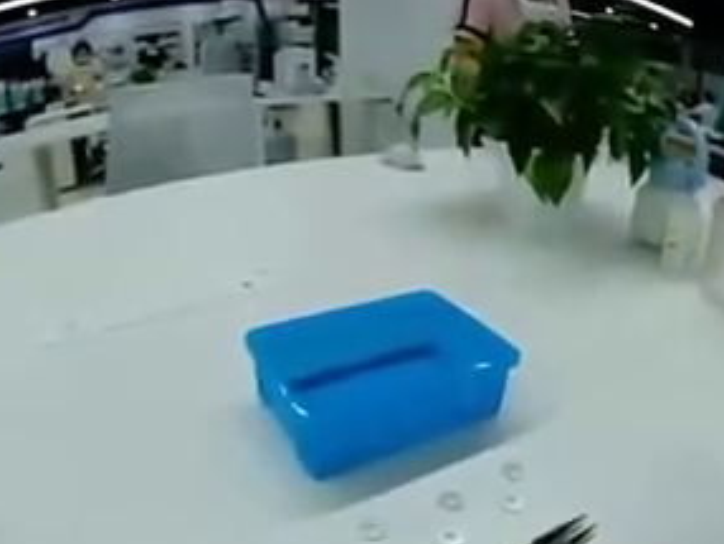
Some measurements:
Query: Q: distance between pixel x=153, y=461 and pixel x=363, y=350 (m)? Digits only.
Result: 0.2
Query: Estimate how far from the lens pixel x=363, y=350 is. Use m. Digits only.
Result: 0.4
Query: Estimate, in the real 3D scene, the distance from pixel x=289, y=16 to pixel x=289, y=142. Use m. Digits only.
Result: 2.4
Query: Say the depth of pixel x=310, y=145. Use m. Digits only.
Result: 3.6
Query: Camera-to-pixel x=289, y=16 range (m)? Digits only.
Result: 5.2
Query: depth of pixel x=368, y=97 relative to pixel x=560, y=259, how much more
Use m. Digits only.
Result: 2.2
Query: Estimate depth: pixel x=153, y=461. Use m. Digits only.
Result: 0.3
